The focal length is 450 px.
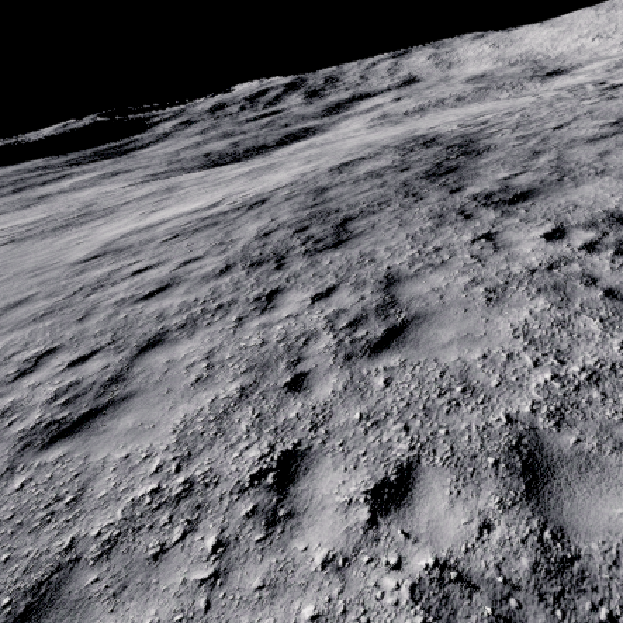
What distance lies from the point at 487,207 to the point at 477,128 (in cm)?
1293

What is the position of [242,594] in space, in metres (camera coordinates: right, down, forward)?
(-0.49, 2.01, 3.51)

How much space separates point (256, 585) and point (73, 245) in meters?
15.3

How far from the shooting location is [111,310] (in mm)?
9347

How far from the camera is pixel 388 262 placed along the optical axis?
8.19 m

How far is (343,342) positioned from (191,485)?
8.44ft

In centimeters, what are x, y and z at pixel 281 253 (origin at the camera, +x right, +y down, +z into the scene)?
(-65, -133, 1001)

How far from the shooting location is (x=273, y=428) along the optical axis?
4985 millimetres

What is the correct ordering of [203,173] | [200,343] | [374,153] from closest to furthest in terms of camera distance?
1. [200,343]
2. [374,153]
3. [203,173]

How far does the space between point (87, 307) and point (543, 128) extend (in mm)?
16643

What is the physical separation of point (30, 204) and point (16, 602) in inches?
3279

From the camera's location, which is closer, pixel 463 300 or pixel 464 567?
pixel 464 567

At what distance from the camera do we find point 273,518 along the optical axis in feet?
13.1

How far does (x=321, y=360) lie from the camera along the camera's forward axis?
5892mm

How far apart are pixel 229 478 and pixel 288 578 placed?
122 cm

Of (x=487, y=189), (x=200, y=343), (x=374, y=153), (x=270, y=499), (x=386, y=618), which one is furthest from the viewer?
(x=374, y=153)

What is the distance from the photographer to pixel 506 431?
4.18 m

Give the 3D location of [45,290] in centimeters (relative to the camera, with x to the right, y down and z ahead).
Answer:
(-678, -60, 1163)

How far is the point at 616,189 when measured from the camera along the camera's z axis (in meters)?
8.79

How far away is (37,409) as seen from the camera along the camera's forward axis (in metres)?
6.53

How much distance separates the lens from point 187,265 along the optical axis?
35.7 feet

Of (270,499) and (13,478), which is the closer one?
(270,499)

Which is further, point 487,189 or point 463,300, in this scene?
point 487,189
